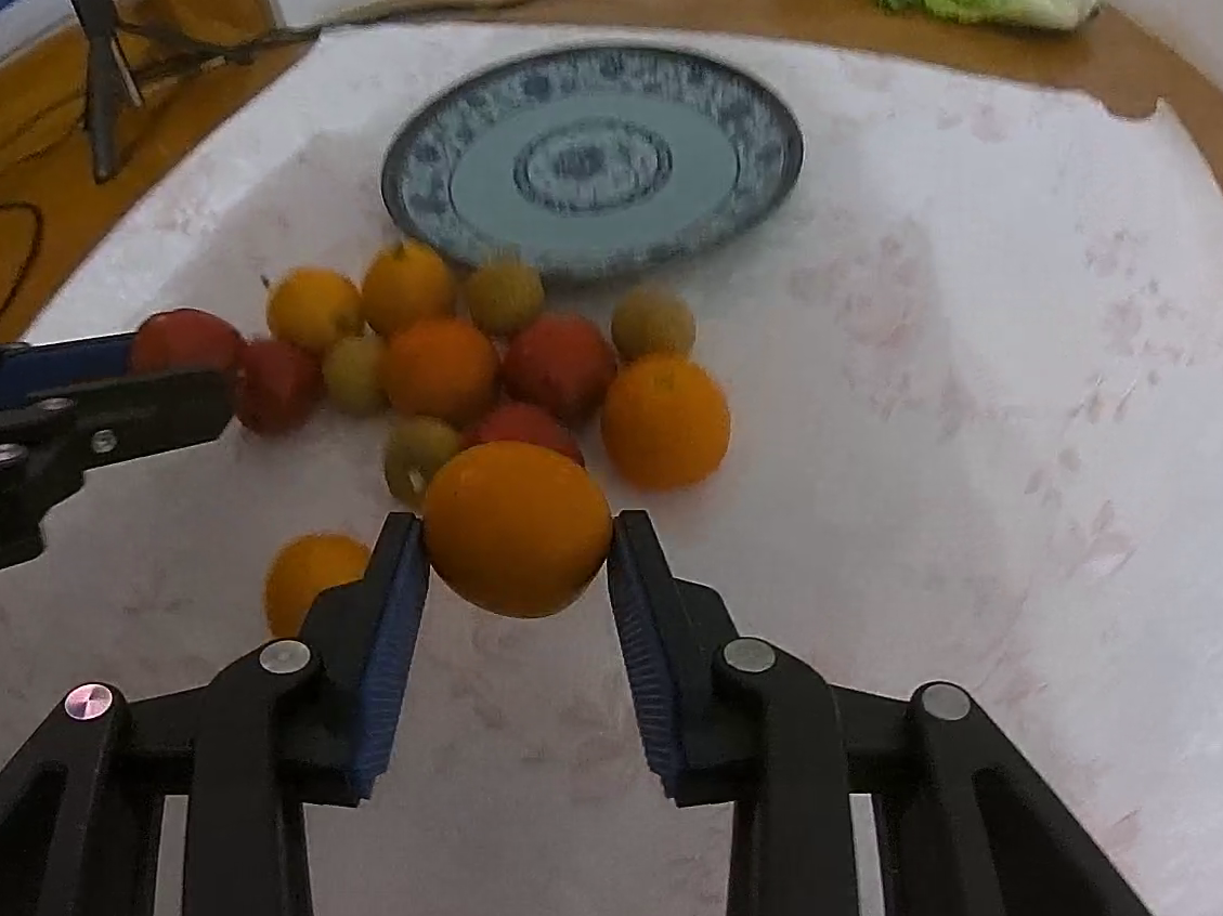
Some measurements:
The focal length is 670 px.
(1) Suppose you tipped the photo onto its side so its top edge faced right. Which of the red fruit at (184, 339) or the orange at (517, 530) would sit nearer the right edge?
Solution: the red fruit
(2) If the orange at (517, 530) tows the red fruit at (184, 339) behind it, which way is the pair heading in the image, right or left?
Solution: right
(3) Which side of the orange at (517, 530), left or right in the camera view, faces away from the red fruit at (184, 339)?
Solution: right
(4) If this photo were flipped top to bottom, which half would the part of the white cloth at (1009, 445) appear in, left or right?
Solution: right
